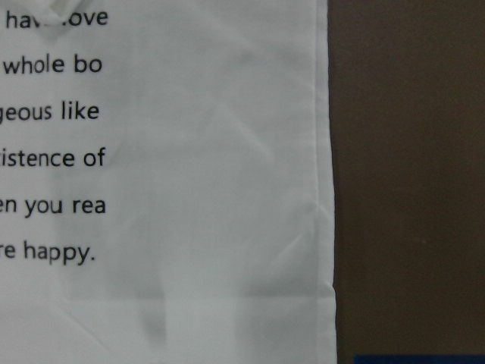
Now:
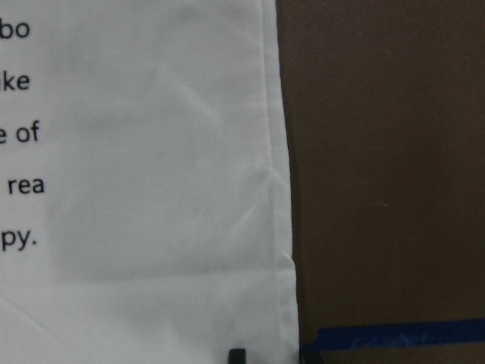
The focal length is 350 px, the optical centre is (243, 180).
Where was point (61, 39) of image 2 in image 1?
[130, 74]
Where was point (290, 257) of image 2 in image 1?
[331, 285]
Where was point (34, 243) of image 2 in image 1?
[92, 259]
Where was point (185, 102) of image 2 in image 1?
[240, 137]
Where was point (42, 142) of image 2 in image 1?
[106, 167]
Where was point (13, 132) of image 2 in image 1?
[81, 156]
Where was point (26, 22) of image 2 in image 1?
[99, 58]
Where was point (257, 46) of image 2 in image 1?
[309, 89]
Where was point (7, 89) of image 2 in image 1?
[78, 117]
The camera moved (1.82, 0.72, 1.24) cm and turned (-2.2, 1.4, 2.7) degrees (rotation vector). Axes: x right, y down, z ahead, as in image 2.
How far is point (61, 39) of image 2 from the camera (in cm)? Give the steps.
Same point in image 1: (130, 74)
Lens distortion: small
Without the rotation = (130, 74) rotated by (2.2, -1.4, -2.7) degrees = (114, 64)
Parallax in x = 114 - 61 = 53 px
Pixels from centre = 114 - 243 = -129 px
Depth = (focal length * move right - pixels from centre * move ahead) / parallax = (350 * 1.82 - (-129) * 1.24) / 53 = (637 - (-159.96)) / 53 = 796.96 / 53 = 15.0 cm
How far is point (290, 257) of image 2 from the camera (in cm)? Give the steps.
Same point in image 1: (331, 285)
Lens distortion: small
Without the rotation = (331, 285) rotated by (2.2, -1.4, -2.7) degrees = (326, 266)
Parallax in x = 326 - 290 = 36 px
Pixels from centre = 326 - 243 = 83 px
Depth = (focal length * move right - pixels from centre * move ahead) / parallax = (350 * 1.82 - 83 * 1.24) / 36 = (637 - 102.92) / 36 = 534.08 / 36 = 14.8 cm
